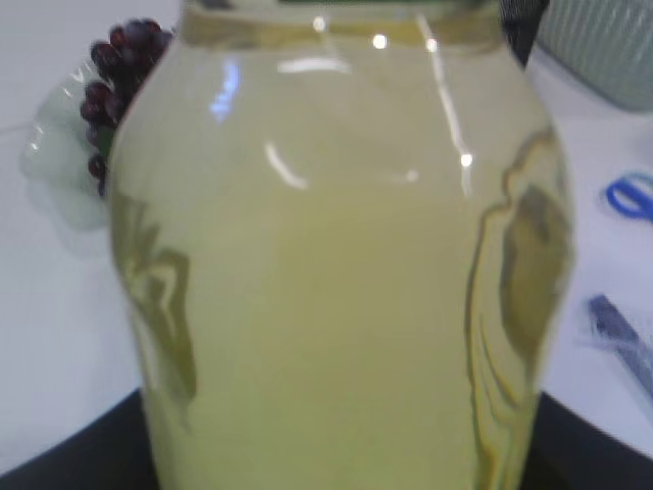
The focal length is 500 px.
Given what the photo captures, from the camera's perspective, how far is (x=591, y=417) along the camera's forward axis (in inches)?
11.54

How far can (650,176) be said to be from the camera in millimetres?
414

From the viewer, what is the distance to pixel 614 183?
0.408 meters

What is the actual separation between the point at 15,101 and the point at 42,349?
267 millimetres

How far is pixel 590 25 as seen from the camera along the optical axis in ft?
1.469

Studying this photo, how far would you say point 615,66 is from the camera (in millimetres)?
444

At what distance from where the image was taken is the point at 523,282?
1.163 ft

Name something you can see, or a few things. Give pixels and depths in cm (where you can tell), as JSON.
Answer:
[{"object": "plate", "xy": [61, 174], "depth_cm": 36.6}, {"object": "grape", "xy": [123, 61], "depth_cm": 37.8}, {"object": "bottle", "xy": [327, 256]}]

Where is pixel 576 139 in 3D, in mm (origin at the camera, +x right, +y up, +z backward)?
(218, 78, -440)

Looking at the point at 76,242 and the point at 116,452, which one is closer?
the point at 116,452

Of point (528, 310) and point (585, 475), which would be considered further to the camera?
point (528, 310)

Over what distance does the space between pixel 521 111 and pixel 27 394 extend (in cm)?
42.8

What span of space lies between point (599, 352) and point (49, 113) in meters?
0.416

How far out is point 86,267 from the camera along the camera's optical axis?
1.176 feet

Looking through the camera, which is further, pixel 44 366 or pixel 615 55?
pixel 615 55

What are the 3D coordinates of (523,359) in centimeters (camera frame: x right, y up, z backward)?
(12.7, -8.4, -32.4)

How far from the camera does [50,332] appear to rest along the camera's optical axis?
1.076ft

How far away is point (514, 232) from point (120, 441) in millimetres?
347
